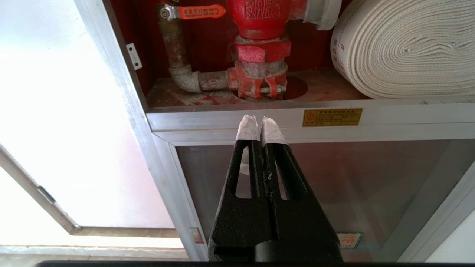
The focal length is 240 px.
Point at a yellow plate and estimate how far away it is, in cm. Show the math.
Position in the image: (331, 117)
Edge pixels: (303, 118), (360, 116)
Apparent size = sqrt((360 - 303)**2 + (118 - 116)**2) = 57 px
Real size ~ 9.2 cm
Distance from the camera = focal length * real size / apparent size = 240 * 9.2 / 57 = 38.7 cm
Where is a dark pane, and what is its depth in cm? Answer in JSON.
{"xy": [352, 185], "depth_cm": 49.8}
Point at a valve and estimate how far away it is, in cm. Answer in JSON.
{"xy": [260, 15], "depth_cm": 33.9}
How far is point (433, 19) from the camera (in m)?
0.33
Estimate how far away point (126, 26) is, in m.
0.37
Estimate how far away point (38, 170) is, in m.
0.88
